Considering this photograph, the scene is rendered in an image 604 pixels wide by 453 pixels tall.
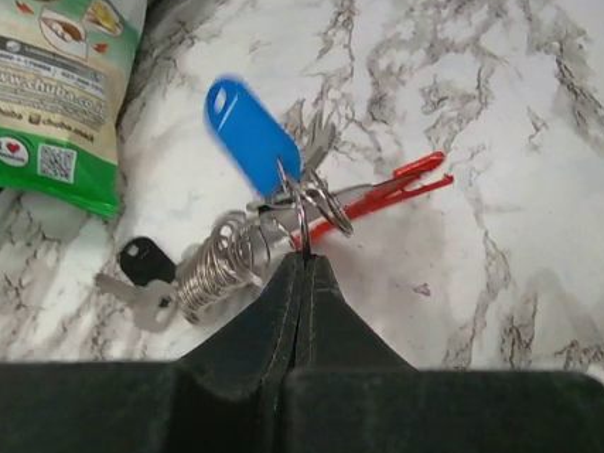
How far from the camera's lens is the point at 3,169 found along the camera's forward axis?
0.30m

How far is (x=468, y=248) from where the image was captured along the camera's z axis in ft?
0.93

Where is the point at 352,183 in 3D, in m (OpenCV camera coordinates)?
(0.029, -0.025, 0.315)

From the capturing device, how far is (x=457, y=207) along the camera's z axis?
0.30m

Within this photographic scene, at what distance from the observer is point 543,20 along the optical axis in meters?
0.37

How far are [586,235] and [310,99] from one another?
0.603 feet

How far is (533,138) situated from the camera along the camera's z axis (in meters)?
0.32

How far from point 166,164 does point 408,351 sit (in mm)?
183

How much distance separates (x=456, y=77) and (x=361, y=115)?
0.07 m

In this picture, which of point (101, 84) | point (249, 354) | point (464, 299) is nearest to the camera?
point (249, 354)

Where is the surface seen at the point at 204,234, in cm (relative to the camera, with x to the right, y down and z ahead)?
(-5.3, 0.4, 30.8)

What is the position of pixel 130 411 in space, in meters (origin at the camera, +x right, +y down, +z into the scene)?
(-0.010, 0.011, 0.033)

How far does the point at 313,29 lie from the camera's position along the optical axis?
0.40m

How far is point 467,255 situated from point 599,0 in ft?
0.79

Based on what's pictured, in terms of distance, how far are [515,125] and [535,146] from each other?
19 mm

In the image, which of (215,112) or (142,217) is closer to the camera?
(215,112)

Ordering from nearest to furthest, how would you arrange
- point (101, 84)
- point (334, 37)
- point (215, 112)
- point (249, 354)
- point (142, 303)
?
point (249, 354) < point (215, 112) < point (142, 303) < point (101, 84) < point (334, 37)

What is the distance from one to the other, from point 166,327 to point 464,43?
0.874 feet

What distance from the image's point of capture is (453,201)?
299mm

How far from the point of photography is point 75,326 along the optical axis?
0.29m

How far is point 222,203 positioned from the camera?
1.046ft

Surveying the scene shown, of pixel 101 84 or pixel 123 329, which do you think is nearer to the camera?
pixel 123 329
